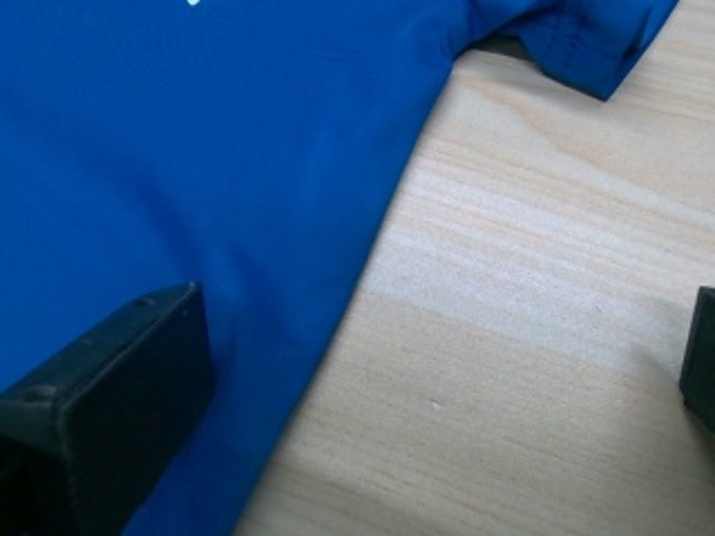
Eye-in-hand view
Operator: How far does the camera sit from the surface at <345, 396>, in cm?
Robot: 9.8 cm
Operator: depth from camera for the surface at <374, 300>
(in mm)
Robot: 107 mm
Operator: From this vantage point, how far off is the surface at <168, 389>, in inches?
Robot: 3.0 in
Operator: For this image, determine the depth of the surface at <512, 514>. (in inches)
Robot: 3.4 in
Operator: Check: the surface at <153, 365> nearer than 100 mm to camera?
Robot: Yes
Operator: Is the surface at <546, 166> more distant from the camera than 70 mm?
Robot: Yes
